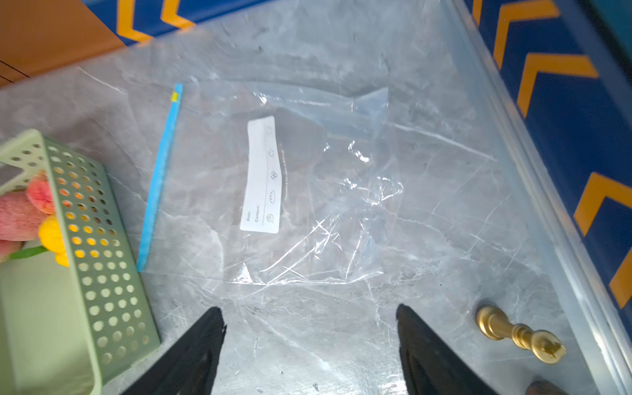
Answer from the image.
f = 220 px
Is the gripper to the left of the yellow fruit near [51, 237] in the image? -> No.
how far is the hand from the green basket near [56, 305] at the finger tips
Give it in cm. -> 40.7 cm.
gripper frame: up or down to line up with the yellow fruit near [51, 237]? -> Down.
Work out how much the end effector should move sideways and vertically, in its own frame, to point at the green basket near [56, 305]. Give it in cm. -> Left 34.2 cm / down 17.2 cm.
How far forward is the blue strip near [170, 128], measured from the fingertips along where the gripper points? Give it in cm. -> 27.9 cm.
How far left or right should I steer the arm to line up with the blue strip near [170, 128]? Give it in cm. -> Left 21.5 cm.
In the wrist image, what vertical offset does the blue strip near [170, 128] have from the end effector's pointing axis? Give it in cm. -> Up 1.9 cm.
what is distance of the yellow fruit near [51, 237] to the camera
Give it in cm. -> 25.3 cm.
